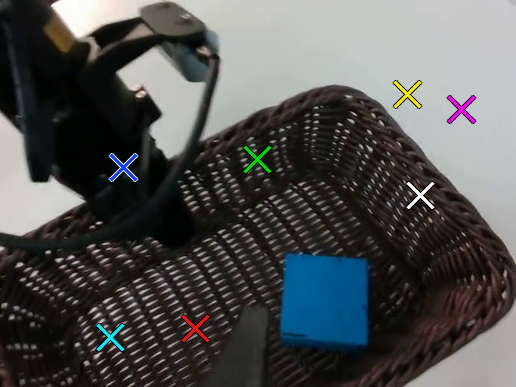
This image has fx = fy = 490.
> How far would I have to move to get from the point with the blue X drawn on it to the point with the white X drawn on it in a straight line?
about 0.203 m
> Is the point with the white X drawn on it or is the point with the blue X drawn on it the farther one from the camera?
the point with the white X drawn on it
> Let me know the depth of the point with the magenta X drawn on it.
about 0.519 m
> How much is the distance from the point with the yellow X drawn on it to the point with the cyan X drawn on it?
about 0.386 m
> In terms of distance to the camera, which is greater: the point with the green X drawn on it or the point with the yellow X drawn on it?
the point with the yellow X drawn on it
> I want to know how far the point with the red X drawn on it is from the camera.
about 0.393 m
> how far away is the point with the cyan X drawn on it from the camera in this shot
about 0.400 m
